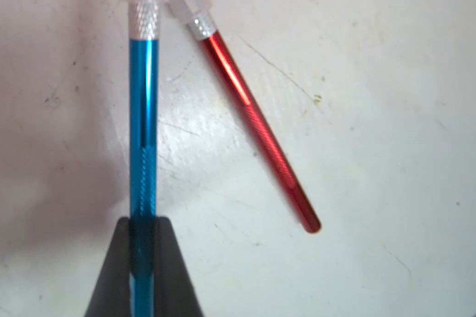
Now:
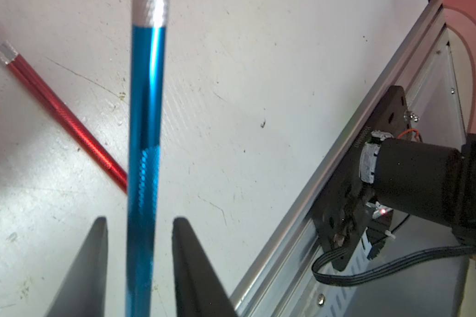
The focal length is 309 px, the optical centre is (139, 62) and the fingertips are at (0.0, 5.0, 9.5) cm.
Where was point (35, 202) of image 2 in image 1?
[199, 203]
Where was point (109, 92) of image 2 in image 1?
[302, 91]
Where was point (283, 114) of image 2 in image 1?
out of view
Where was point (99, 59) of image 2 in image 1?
[299, 47]
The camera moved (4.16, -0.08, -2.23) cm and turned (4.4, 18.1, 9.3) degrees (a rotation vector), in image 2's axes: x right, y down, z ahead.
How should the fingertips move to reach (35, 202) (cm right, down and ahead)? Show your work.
Same point in image 1: (199, 203)
Lens distortion: small
With the camera's turn undone = (199, 203) rotated by (-4.4, -18.1, -9.3) degrees = (126, 225)
Shift in x = 126 - 35 = 91 px
Pixels from centre = 126 - 139 = -13 px
Depth = (focal length * move right - pixels from centre * move ahead) / shift = (309 * 4.16 - (-13) * (-2.23)) / 91 = (1285.44 - 28.99) / 91 = 1256.45 / 91 = 13.8 cm
Right of the camera ~ -4.7 cm
Down from the camera ~ 5.9 cm
From the fingertips = (right, down, depth) - fingertips = (-4.7, 5.9, 13.8) - (0.0, 5.0, 9.5) = (-4.7, 0.9, 4.3) cm
Between the fingers? no
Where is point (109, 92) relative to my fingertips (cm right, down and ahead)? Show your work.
Same point in image 1: (302, 91)
Lens distortion: small
With the camera's turn undone = (302, 91) rotated by (-4.4, -18.1, -9.3) degrees = (197, 94)
Shift in x = 197 - 109 = 88 px
Pixels from centre = 197 - 139 = 58 px
Depth = (focal length * move right - pixels from centre * move ahead) / shift = (309 * 4.16 - 58 * (-2.23)) / 88 = (1285.44 - (-129.34)) / 88 = 1414.78 / 88 = 16.1 cm
Right of the camera = (x - centre x) * depth / focal length = (109 - 139) * 16.1 / 309 = -1.6 cm
Down from the camera = (y - centre y) * depth / focal length = (92 - 62) * 16.1 / 309 = 1.6 cm
From the fingertips = (right, down, depth) - fingertips = (-1.6, 1.6, 16.1) - (0.0, 5.0, 9.5) = (-1.6, -3.4, 6.6) cm
Between the fingers? no
